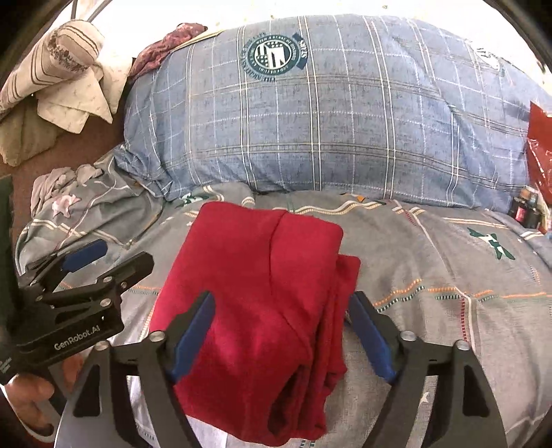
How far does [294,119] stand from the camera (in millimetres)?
386

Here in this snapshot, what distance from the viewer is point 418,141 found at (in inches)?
12.84

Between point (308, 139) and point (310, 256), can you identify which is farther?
point (308, 139)

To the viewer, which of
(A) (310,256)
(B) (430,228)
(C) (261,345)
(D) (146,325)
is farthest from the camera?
(B) (430,228)

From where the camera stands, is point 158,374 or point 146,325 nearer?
point 158,374

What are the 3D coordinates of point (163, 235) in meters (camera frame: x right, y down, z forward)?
(-0.232, -0.001, 0.374)

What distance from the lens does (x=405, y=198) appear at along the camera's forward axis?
0.377 m

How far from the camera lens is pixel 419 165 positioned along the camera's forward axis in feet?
1.125

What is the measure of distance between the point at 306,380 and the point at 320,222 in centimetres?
15.6

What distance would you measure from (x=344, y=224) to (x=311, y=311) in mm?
190

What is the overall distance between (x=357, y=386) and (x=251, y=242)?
7.01 inches

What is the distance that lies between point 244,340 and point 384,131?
419mm

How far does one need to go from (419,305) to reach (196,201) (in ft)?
1.482

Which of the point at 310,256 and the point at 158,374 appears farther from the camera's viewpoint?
the point at 310,256

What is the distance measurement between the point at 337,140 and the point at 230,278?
336 mm

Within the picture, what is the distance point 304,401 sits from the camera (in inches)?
5.05

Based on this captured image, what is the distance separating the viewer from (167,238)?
36.8 centimetres

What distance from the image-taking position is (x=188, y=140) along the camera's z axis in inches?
17.49

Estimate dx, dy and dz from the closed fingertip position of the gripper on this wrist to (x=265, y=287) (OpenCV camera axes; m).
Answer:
(-0.014, 0.009, 0.054)

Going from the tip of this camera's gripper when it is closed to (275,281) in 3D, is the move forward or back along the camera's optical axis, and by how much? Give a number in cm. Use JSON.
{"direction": "forward", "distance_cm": 5.9}

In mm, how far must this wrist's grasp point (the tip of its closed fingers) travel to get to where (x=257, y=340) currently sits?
45

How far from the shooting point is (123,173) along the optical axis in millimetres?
456

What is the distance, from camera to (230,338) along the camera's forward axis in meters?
0.142

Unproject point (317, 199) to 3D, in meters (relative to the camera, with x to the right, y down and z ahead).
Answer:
(0.070, -0.068, 0.384)

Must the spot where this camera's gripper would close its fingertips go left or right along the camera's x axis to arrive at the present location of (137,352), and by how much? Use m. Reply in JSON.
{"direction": "left", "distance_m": 0.057}

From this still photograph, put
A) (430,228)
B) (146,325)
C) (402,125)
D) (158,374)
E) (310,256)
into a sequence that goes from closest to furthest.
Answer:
1. (158,374)
2. (310,256)
3. (146,325)
4. (430,228)
5. (402,125)

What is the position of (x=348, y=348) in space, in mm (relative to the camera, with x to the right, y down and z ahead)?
(66, 108, 176)
